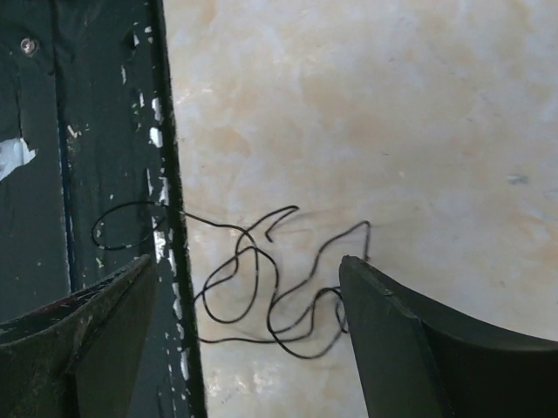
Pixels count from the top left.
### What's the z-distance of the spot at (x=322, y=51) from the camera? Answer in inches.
7.8 in

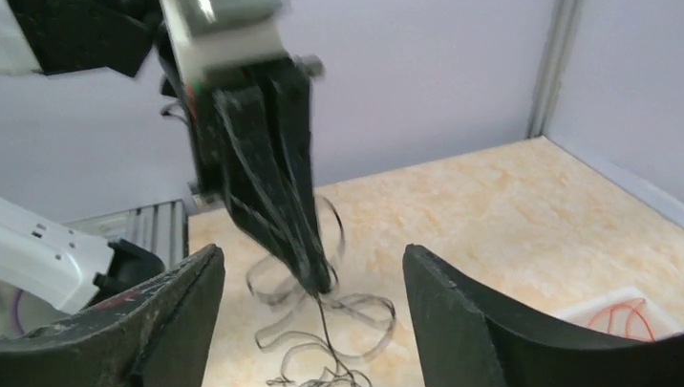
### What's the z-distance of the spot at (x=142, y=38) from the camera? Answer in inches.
9.8 in

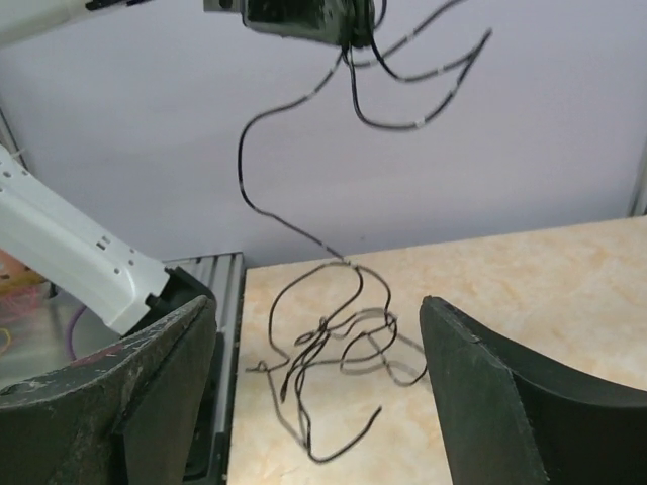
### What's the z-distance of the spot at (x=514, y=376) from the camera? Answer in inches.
3.2 in

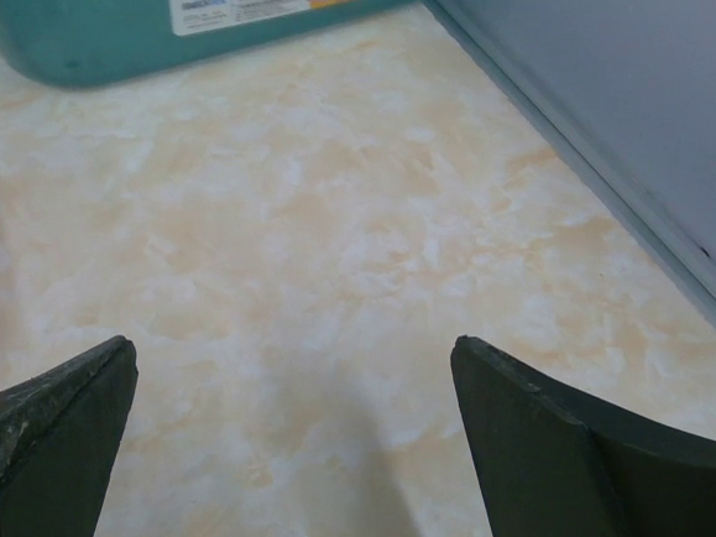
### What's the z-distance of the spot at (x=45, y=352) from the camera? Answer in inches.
8.3 in

